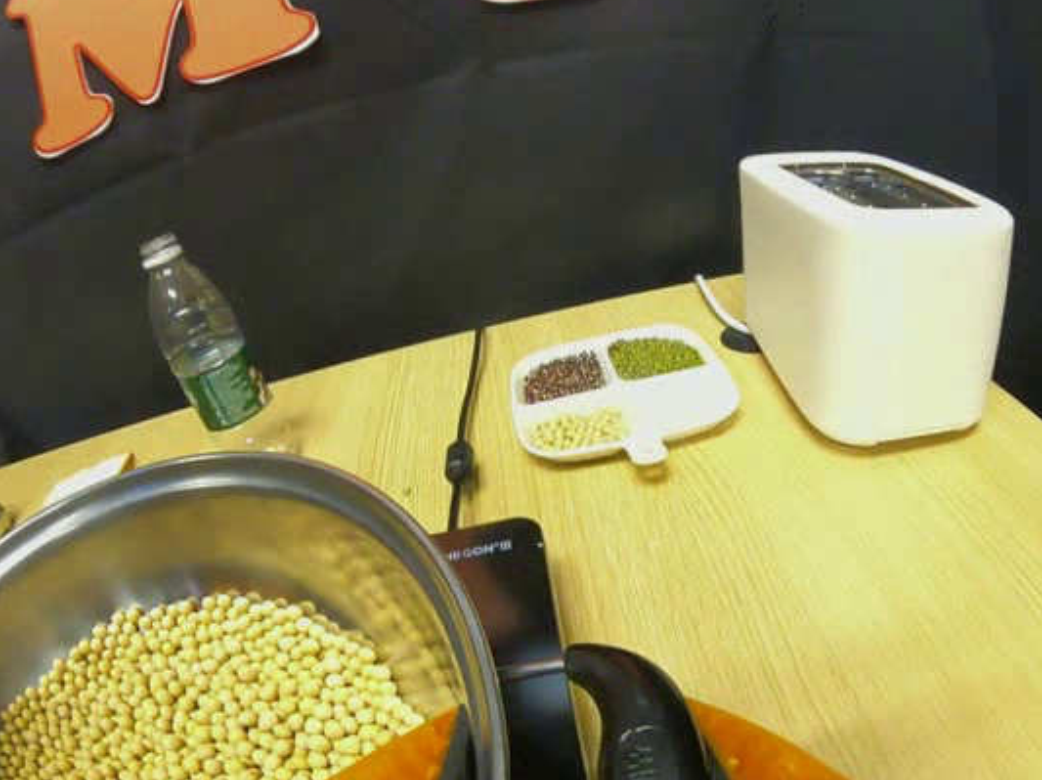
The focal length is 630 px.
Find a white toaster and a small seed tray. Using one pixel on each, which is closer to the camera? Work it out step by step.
White toaster: pixel (876, 249), depth: about 25.2 cm
Small seed tray: pixel (667, 405), depth: about 40.4 cm
Comparison: 25.2 < 40.4
Closer to the camera: white toaster
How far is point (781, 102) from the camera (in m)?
0.544
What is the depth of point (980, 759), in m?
0.169
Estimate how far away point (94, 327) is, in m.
0.582
